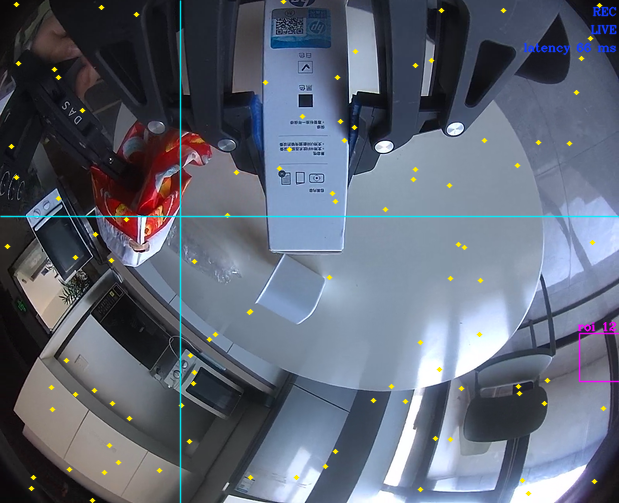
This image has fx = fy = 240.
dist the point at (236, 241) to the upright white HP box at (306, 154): 247 mm
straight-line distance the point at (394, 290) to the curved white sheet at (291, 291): 114 mm
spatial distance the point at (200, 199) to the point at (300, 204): 239 mm
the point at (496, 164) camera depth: 123 mm
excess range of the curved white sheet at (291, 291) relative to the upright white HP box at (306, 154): 165 mm
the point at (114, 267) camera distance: 884 mm
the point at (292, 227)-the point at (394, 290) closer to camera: The point at (292, 227)
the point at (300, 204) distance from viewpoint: 90 mm
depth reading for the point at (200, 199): 283 mm
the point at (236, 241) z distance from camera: 308 mm
